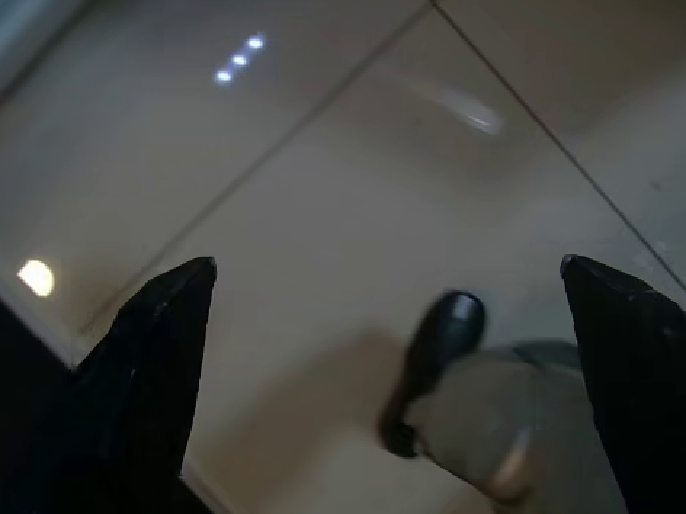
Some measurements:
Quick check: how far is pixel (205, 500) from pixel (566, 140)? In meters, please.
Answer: Straight line: 0.582 m.
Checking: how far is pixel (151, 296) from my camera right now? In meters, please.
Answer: Its depth is about 0.089 m.
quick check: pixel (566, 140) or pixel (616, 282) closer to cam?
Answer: Should be pixel (616, 282).
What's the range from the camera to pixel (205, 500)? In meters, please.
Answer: I'd estimate 0.706 m.
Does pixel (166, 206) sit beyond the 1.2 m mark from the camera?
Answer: No.
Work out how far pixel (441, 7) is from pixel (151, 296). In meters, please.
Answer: ~0.635 m
